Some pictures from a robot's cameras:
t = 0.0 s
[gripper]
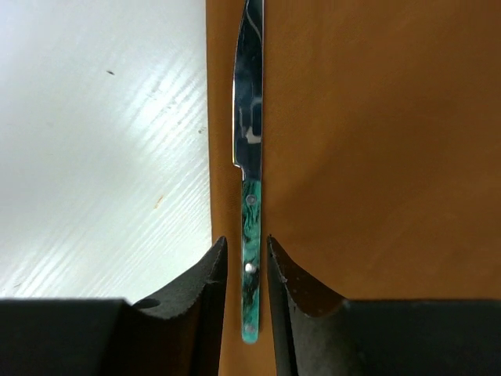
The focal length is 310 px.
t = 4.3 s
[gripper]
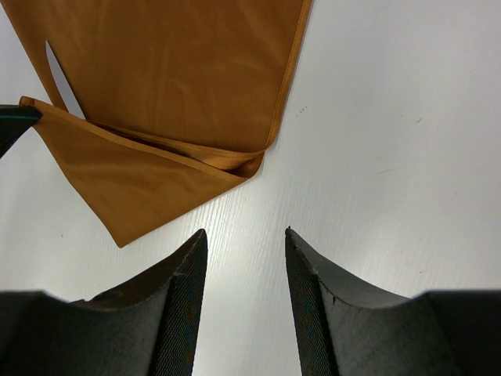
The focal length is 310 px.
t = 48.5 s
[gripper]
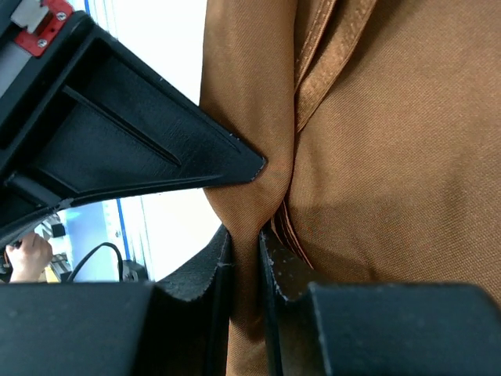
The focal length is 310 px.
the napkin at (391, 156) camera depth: 10.3 cm.
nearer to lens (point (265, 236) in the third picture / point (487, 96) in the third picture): Point (487, 96) in the third picture.
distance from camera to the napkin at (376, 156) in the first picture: 18.9 cm.
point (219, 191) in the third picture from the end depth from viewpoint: 19.8 cm.
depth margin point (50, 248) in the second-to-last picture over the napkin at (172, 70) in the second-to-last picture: 7.2 cm.
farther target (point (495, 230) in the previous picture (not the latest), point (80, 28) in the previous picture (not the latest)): Point (80, 28) in the previous picture (not the latest).
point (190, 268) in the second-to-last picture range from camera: 9.8 cm.
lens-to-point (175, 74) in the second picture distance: 32.6 cm.
